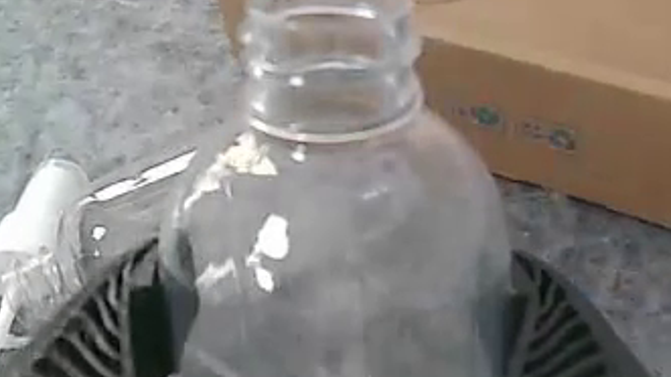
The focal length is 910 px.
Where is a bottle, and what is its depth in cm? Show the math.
Pixel: (335, 246)
Endpoints: (163, 269), (507, 269)
Size in the image = 507 − 163 = 344 px
True size ≈ 4.5 cm
Depth = focal length × true size / size in the image = 910 × 4.5 / 344 = 11.9 cm
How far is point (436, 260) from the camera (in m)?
0.116
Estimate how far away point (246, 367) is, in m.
0.117
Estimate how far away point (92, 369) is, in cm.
9.8
